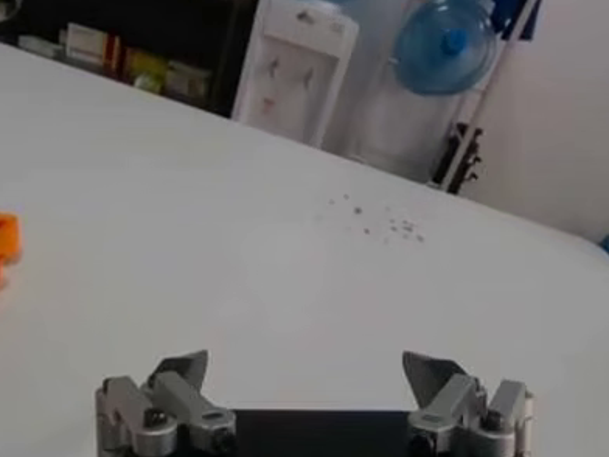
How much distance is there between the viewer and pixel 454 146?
1.845 m

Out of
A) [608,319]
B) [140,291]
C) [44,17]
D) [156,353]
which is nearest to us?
[156,353]

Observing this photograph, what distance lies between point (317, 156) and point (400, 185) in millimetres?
109

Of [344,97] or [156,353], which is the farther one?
[344,97]

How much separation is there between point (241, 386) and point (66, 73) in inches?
20.54

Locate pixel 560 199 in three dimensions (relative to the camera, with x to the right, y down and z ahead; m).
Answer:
(0.995, -0.111, 2.026)

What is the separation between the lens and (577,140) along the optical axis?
6.304 feet

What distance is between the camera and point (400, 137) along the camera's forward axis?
6.495 feet

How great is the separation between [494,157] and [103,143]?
176.2 cm

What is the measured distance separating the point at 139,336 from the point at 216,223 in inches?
6.12

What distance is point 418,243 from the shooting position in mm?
515

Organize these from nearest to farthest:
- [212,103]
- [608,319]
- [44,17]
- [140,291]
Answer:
[140,291] → [608,319] → [212,103] → [44,17]

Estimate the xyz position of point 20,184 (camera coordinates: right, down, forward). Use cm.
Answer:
(-21.9, -3.4, 38.2)

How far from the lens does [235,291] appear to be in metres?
0.351

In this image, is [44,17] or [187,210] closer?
[187,210]

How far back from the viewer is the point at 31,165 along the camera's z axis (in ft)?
1.354

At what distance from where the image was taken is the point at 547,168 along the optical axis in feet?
6.490

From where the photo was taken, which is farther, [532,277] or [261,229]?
[532,277]

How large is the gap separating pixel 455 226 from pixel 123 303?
0.400 m

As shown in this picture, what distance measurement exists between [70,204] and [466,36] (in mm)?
1240

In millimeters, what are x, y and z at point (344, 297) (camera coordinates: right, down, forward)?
(30, 53, 389)

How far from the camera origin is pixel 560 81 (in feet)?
6.032

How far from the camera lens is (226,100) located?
1848 mm
